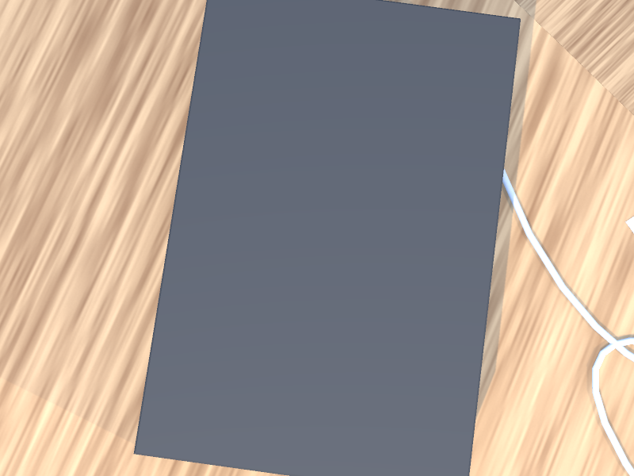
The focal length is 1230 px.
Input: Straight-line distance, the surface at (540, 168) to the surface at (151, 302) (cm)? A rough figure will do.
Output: 20cm
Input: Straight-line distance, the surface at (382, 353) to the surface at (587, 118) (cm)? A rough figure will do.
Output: 18cm
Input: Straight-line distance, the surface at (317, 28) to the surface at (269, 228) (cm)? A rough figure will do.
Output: 9cm
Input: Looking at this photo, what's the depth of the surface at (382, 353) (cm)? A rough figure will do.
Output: 52cm
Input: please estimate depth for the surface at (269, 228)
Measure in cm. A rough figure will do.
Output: 53cm
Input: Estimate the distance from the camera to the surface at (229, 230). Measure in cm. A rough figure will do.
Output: 53cm
